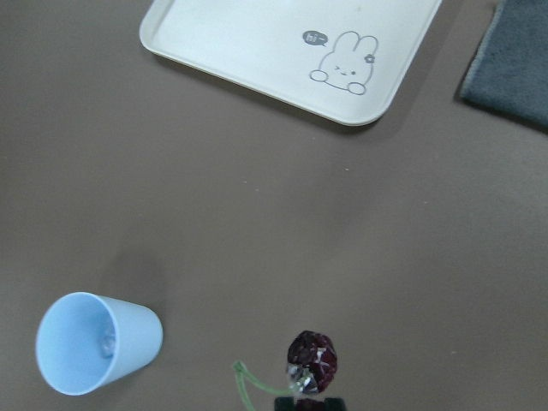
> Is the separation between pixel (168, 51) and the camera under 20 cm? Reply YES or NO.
NO
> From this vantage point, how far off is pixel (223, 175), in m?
0.399 m from the camera.
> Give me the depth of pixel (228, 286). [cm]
Approximately 37.0 cm.
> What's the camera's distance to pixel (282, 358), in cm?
Roughly 34.0 cm from the viewpoint.
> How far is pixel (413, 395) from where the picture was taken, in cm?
It's 30.6 cm away.
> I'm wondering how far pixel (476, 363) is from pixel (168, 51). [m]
Just about 0.435 m.
